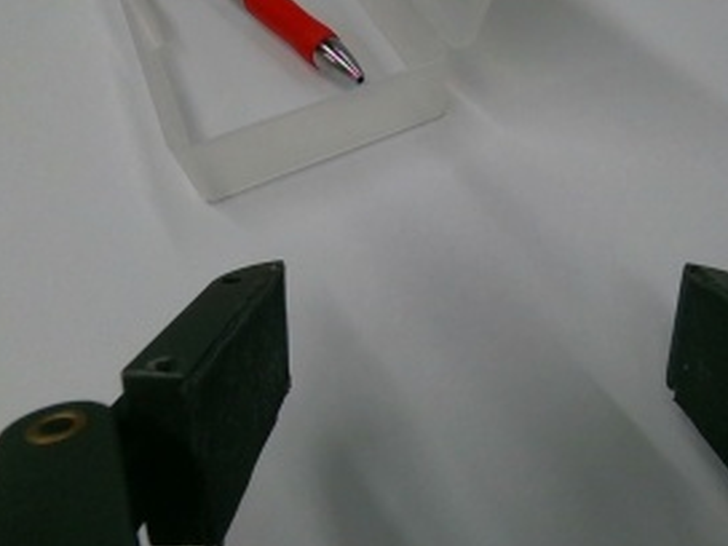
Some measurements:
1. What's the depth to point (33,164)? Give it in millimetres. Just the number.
168
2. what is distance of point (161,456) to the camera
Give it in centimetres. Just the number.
6.6
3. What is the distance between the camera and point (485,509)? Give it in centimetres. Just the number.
10.5
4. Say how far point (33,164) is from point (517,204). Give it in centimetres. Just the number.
13.2
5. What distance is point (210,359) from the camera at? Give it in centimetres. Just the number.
6.9
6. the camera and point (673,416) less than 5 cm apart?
nope
